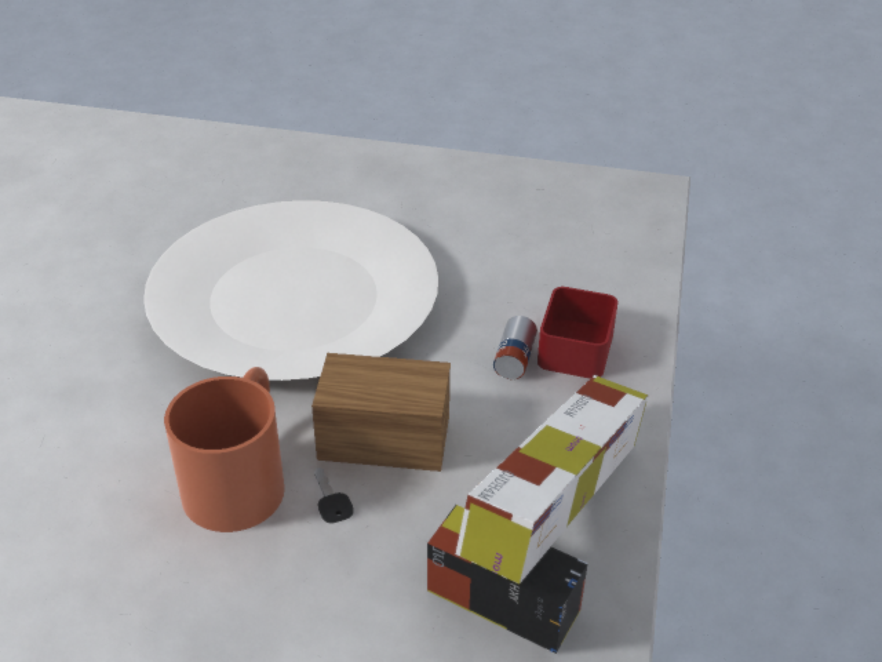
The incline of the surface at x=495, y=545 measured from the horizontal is 72 degrees.
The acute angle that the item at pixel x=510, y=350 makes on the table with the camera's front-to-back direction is 14 degrees.
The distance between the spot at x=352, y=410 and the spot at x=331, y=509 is 0.07 m.
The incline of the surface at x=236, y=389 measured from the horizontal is 90 degrees.
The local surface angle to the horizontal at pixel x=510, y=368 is 90 degrees.
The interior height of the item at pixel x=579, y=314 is 0.03 m.
